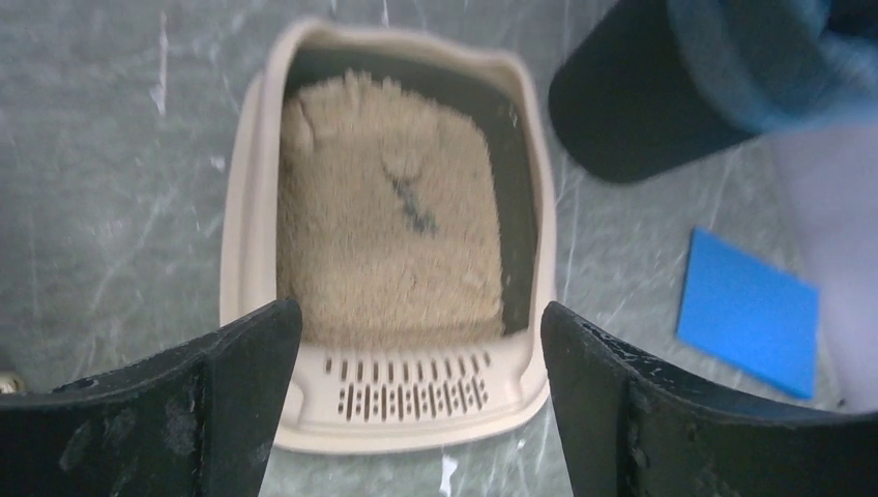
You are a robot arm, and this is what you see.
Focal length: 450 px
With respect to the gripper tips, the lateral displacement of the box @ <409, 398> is 1.6 centimeters to the left.
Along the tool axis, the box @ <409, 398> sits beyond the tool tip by 5.0 centimeters.
